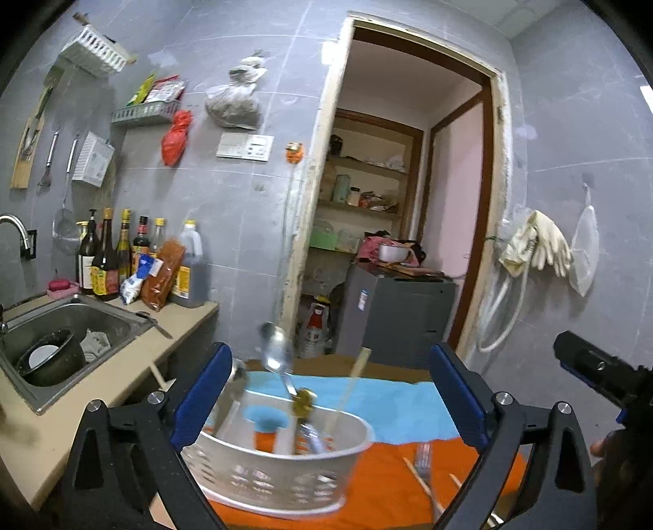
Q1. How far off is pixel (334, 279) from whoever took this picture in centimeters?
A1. Around 206.9 centimetres.

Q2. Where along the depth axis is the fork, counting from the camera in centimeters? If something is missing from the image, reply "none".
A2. 27.6 centimetres from the camera.

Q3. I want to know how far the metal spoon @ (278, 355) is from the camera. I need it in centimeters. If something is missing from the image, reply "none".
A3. The depth is 24.1 centimetres.

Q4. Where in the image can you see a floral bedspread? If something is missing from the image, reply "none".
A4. none

